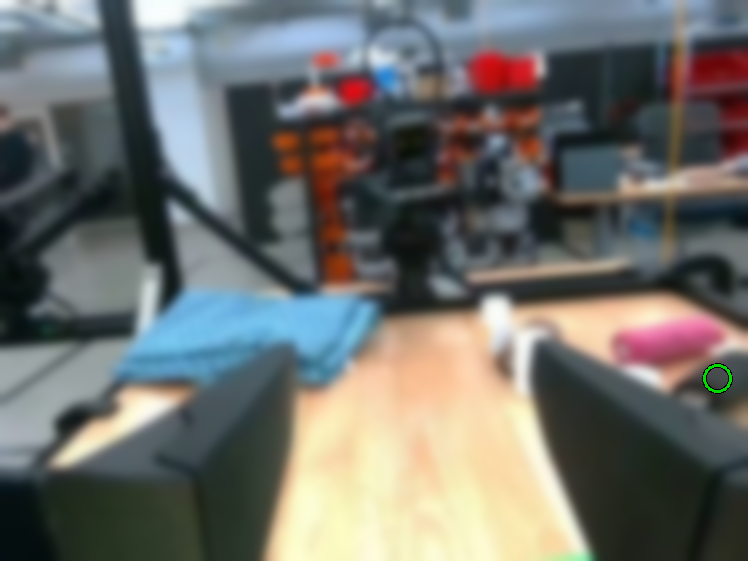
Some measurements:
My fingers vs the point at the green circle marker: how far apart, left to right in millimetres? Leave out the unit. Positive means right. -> 286
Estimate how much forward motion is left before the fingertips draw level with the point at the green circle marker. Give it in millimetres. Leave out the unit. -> 281
